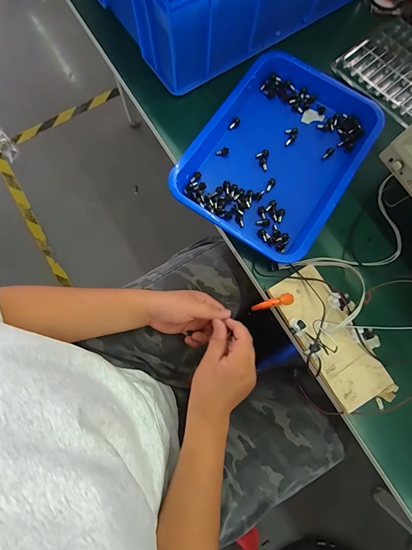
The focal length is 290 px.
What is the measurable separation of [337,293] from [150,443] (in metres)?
0.341

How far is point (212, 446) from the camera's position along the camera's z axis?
0.399 m

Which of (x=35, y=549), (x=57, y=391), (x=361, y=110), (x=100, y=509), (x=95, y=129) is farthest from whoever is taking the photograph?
(x=95, y=129)

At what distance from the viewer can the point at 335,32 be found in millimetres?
558

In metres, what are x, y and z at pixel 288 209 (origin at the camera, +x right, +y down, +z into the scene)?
(0.132, -0.106, 0.466)

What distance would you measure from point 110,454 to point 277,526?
1.083 metres

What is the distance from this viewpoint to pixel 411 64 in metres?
0.512

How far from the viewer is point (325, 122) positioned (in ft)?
1.645

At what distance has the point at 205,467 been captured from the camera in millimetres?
388

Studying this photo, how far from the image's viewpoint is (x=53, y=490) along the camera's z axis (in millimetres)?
225

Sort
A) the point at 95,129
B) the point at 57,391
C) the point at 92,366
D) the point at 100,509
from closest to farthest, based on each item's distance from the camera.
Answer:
1. the point at 100,509
2. the point at 57,391
3. the point at 92,366
4. the point at 95,129

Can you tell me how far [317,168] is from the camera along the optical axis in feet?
1.589

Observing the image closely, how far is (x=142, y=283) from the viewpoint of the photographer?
1.713 feet

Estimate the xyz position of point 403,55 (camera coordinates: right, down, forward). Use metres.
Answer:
(0.353, -0.391, 0.516)

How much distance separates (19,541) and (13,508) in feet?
0.068

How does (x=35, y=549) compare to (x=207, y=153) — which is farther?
(x=207, y=153)

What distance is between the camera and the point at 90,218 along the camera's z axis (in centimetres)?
137.6

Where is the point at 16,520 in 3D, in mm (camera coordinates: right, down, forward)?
(-132, 171, 201)

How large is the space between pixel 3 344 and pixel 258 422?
388mm

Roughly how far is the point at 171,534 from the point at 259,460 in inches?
6.31

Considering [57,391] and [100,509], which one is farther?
[57,391]

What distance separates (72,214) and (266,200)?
1.156 meters

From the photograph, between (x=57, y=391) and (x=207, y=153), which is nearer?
(x=57, y=391)
